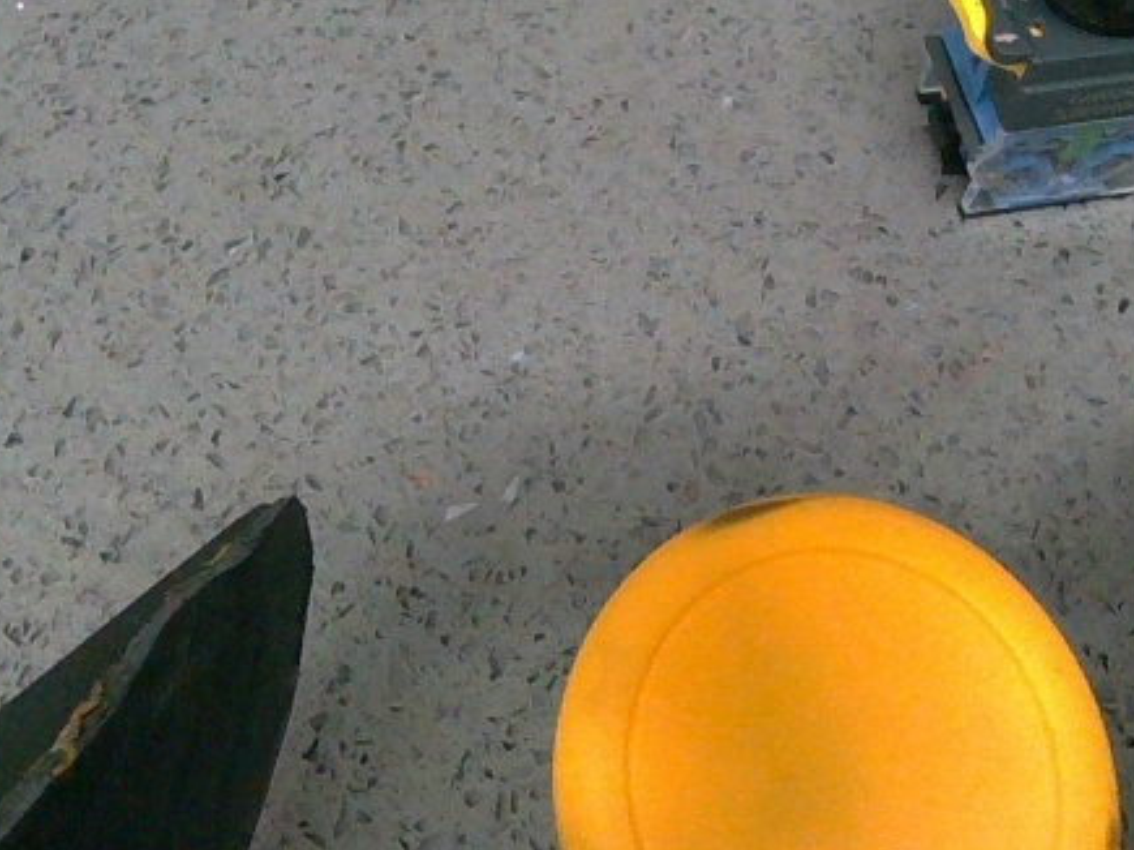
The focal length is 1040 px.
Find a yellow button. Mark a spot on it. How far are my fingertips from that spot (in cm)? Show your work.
Where the fingertips would meet: at (718, 524), depth ~ 10.2 cm
Yellow button: at (827, 718), depth ~ 7.5 cm
Ahead = object depth - fingertip depth = 7.5 - 10.2 = -2.7 cm
Right of the fingertips ~ 0.6 cm
Down from the fingertips ~ 0.8 cm
Distance = sqrt(ahead**2 + right**2 + down**2) = sqrt((-2.7)**2 + 0.6**2 + 0.8**2) = 2.9 cm
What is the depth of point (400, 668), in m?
0.141
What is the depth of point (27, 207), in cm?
18.0
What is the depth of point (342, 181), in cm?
18.2
